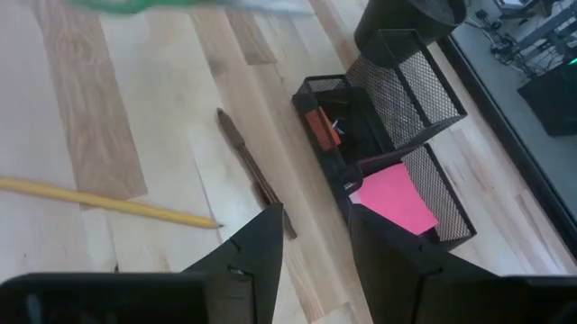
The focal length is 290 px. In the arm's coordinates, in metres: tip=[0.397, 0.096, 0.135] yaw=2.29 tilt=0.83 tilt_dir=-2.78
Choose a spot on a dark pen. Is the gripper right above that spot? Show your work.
Dark pen: pixel (255, 171)
Where the gripper would land: (235, 255)
Gap right in the picture ≈ 0.013 m
Gap up in the picture ≈ 0.077 m
Picture right, in the arm's axes = (cos(yaw), sin(yaw)) = (cos(2.29), sin(2.29)) = (-0.659, 0.752)
Picture up, in the arm's axes = (-sin(yaw), cos(yaw)) = (-0.752, -0.659)
Move = gap right · picture right + gap up · picture up = 0.013 · (-0.659, 0.752) + 0.077 · (-0.752, -0.659) = (-0.066, -0.041) m
Target = tip + move = (0.397, 0.096) + (-0.066, -0.041) = (0.331, 0.055) m
Distance to move = √((-0.066)² + (-0.041)²) = 0.078 m
Lined up (within 0.02 m)? 0.078 ≥ 0.02, so no
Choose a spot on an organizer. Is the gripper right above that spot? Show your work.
Organizer: pixel (396, 99)
Where the gripper would land: (235, 255)
Gap right in the picture ≈ 0.123 m
Gap up in the picture ≈ 0.137 m
Picture right, in the arm's axes = (cos(yaw), sin(yaw)) = (cos(2.29), sin(2.29)) = (-0.659, 0.752)
Picture up, in the arm's axes = (-sin(yaw), cos(yaw)) = (-0.752, -0.659)
Move = gap right · picture right + gap up · picture up = 0.123 · (-0.659, 0.752) + 0.137 · (-0.752, -0.659) = (-0.184, 0.002) m
Target = tip + move = (0.397, 0.096) + (-0.184, 0.002) = (0.213, 0.098) m
Distance to move = √((-0.184)² + 0.002²) = 0.184 m
Lined up (within 0.02 m)? 0.184 ≥ 0.02, so no
